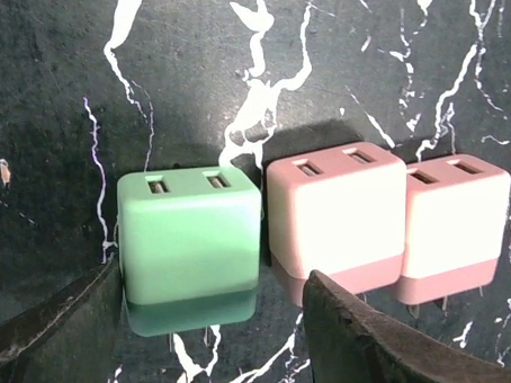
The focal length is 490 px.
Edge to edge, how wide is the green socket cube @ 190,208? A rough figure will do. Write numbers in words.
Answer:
four centimetres
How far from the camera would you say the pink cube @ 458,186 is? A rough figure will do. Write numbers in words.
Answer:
sixteen centimetres
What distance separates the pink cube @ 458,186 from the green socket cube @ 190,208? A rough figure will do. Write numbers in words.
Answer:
nine centimetres
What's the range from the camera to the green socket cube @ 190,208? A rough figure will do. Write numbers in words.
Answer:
fourteen centimetres
